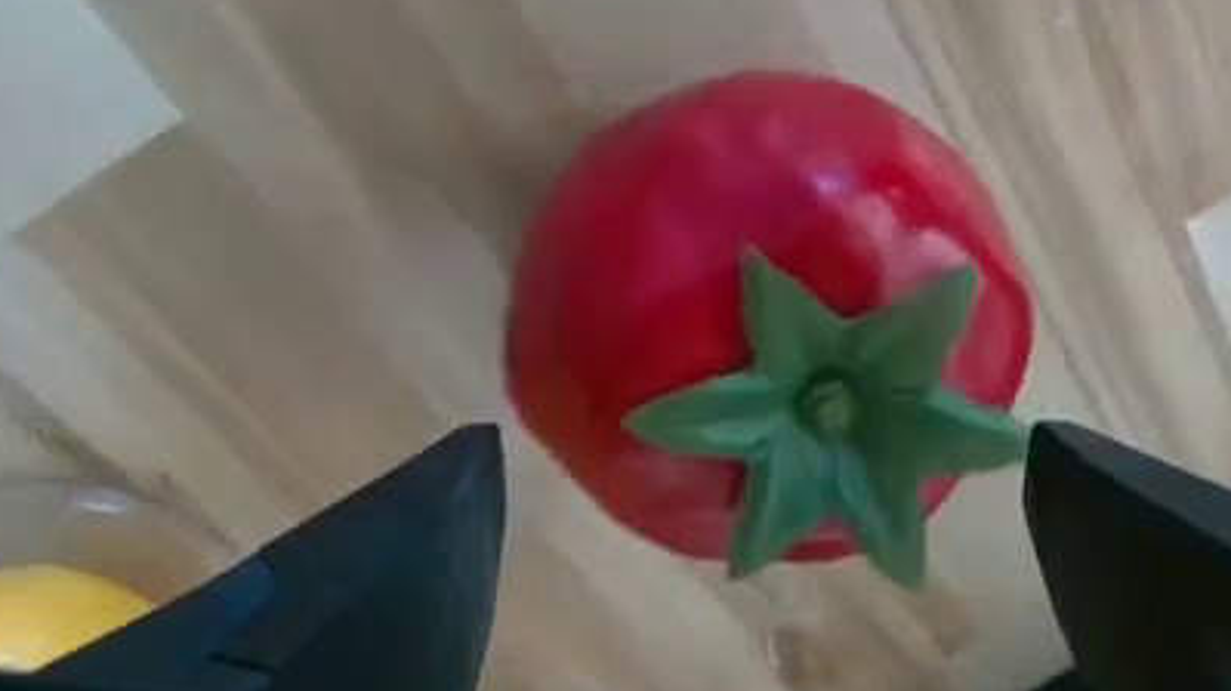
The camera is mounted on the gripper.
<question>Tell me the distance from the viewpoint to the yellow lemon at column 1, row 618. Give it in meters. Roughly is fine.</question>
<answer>That's 0.16 meters.</answer>
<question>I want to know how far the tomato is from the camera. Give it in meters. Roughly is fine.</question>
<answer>I'd estimate 0.12 meters.</answer>
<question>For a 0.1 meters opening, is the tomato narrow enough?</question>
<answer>yes</answer>
